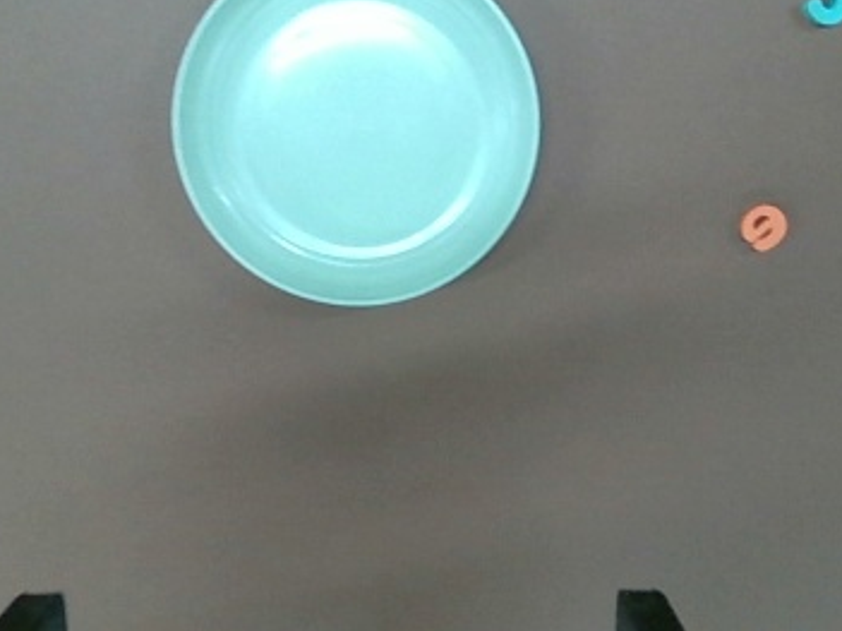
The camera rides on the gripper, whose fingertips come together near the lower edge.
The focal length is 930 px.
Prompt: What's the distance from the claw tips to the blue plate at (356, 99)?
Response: 0.382 m.

